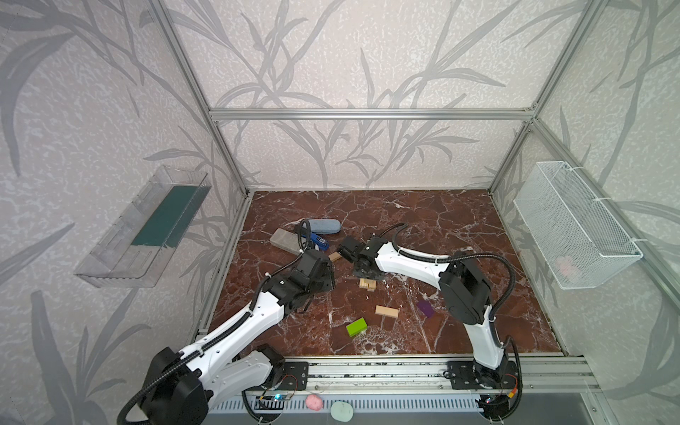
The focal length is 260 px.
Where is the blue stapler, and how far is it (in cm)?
(302, 231), 103.9 cm
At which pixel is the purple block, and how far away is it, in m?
(428, 310), 0.879 m
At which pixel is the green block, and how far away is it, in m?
(358, 326), 0.826 m
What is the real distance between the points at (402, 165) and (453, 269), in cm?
71.6
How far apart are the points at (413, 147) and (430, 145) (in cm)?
7.3
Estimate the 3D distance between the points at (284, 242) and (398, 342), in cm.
54.6
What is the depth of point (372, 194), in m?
1.227
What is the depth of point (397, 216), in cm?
114.1
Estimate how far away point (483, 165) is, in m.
1.191
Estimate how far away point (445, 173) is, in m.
1.226
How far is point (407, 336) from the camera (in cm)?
82.7
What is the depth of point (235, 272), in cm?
97.1
